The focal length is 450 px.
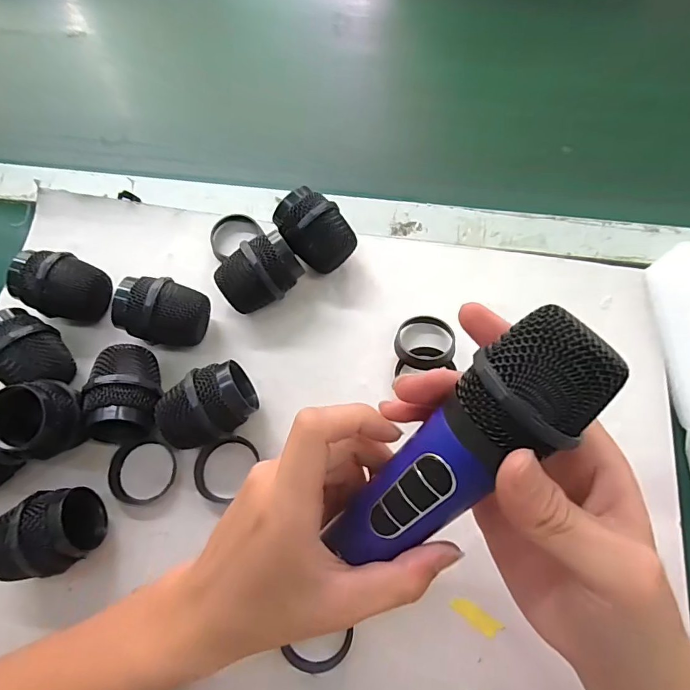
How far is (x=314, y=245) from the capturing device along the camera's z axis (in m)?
0.325

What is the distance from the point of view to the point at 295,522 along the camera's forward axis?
0.595 ft

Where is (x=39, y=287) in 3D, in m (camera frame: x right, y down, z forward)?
(-0.214, -0.041, 0.314)

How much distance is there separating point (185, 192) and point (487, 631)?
0.403 meters

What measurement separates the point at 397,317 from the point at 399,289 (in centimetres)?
2.3

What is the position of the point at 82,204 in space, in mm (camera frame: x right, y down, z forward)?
(-222, -119, 379)

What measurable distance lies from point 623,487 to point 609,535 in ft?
0.108

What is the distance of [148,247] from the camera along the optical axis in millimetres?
370

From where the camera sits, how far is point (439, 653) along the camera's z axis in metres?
0.267

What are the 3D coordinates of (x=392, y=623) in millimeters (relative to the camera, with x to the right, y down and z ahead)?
(28, 167, 271)

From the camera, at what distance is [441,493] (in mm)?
184

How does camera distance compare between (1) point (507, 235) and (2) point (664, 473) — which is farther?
(1) point (507, 235)

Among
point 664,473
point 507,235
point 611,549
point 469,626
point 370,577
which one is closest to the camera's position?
point 611,549

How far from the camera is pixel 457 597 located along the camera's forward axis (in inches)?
10.94

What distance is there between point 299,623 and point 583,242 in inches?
13.41

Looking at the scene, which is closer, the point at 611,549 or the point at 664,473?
the point at 611,549

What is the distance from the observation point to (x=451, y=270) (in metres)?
0.355

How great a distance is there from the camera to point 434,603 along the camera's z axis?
0.277 meters

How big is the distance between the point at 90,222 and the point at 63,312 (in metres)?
0.090

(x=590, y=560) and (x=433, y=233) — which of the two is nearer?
(x=590, y=560)

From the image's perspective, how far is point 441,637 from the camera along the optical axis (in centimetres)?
27.0

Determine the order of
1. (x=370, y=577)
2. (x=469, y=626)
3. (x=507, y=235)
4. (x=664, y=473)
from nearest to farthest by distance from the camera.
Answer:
(x=370, y=577)
(x=469, y=626)
(x=664, y=473)
(x=507, y=235)

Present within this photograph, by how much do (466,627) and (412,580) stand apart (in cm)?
11.3
